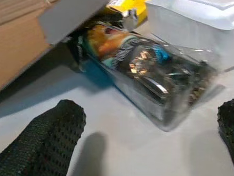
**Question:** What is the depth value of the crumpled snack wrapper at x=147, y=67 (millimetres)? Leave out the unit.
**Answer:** 117

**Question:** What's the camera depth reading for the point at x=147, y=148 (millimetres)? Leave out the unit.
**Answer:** 110

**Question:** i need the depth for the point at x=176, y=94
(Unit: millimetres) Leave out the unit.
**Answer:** 107

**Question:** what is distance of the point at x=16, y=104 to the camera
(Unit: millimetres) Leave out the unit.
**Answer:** 171

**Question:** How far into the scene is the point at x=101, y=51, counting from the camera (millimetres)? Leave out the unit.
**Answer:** 140

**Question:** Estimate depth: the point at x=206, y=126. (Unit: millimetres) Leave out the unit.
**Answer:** 110

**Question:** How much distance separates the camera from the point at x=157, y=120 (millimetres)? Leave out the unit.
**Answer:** 117

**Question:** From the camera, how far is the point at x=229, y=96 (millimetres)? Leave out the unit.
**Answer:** 122

